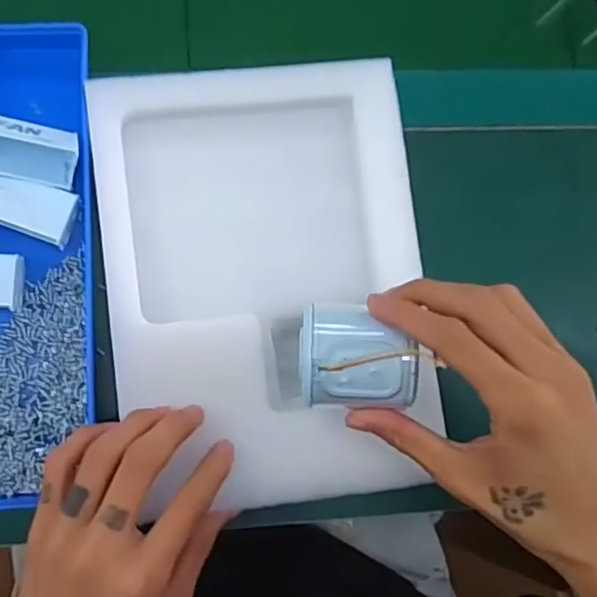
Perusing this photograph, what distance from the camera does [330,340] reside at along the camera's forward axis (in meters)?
0.317

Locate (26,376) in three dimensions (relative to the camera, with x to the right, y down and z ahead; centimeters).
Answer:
(-16.3, 4.7, 34.4)

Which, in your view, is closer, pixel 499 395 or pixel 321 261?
pixel 499 395

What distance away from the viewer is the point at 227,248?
370mm

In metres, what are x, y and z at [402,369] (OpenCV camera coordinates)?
(0.051, 0.036, 0.317)

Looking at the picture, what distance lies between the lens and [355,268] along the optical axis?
38.2cm

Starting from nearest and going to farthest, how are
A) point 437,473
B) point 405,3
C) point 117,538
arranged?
point 117,538 < point 437,473 < point 405,3

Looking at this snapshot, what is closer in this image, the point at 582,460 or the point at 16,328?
the point at 582,460

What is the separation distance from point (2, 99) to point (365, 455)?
0.306 metres

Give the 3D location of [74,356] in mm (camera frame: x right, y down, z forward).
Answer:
(-135, 35, 349)

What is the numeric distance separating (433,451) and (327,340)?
0.249ft

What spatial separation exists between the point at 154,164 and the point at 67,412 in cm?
15.6

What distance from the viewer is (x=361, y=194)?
1.250 ft

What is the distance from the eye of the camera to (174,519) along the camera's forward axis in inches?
11.51

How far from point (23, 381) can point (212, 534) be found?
14.2 cm

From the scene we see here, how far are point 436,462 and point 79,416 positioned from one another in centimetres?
20.0

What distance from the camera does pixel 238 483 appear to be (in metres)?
0.343

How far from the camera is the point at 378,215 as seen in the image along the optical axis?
14.99 inches

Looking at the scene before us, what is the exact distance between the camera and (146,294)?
350 millimetres

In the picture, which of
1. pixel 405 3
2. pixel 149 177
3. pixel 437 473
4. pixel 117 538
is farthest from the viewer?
pixel 405 3

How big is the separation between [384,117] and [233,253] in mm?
124

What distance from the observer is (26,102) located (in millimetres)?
356

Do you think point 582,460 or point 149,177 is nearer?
point 582,460
